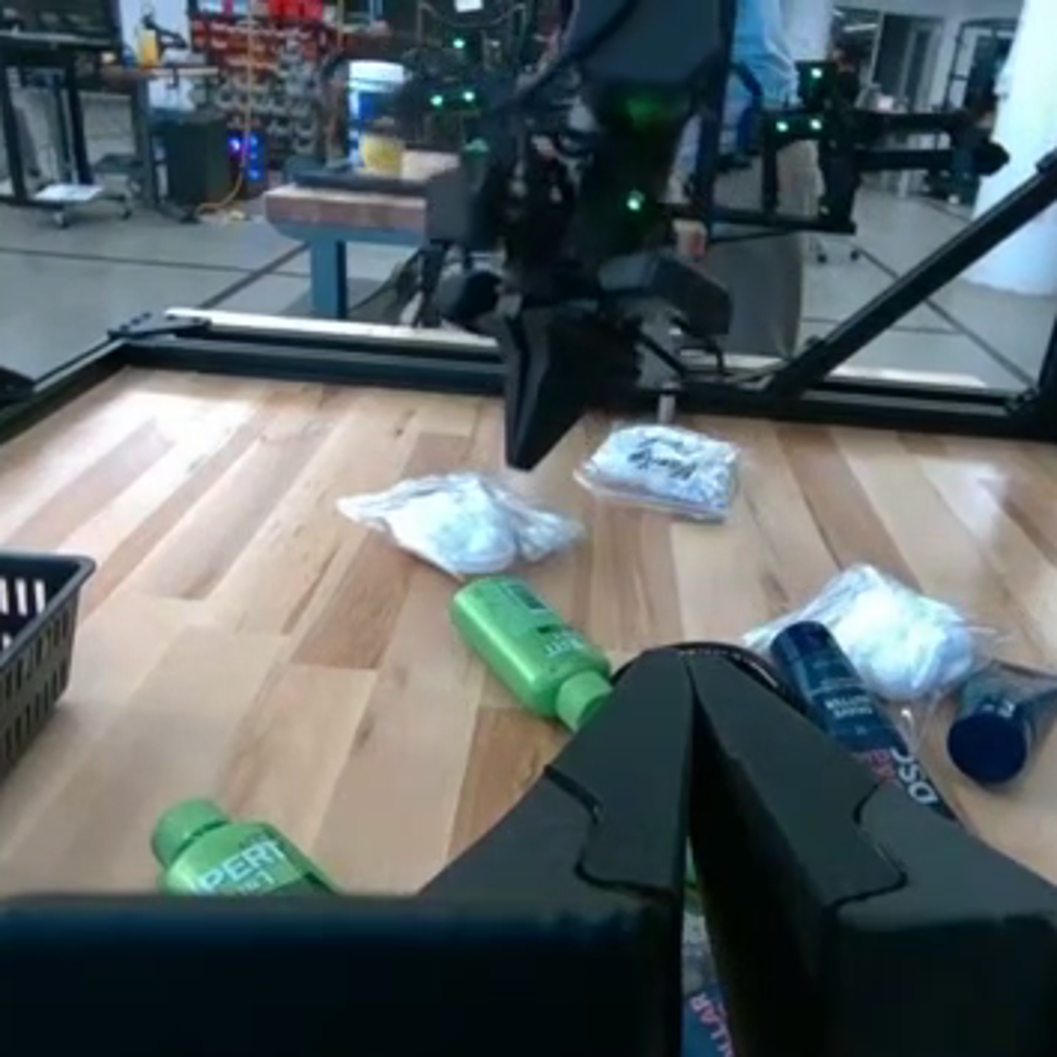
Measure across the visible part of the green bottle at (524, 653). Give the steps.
Physical size ≈ 3.5 cm
Edges: (501, 679), (557, 617)
Apparent size = √((557 − 501)² + (679 − 617)²) = 84 px
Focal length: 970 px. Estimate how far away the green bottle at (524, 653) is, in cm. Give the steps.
Depth = focal length × physical size ÷ apparent size = 970 × 3.5 ÷ 84 = 40.4 cm
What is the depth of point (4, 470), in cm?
56.2
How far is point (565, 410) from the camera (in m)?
0.471
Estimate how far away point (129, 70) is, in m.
3.962
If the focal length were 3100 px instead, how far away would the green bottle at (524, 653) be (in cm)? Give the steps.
Depth = focal length × physical size ÷ apparent size = 3100 × 3.5 ÷ 84 = 129.2 cm
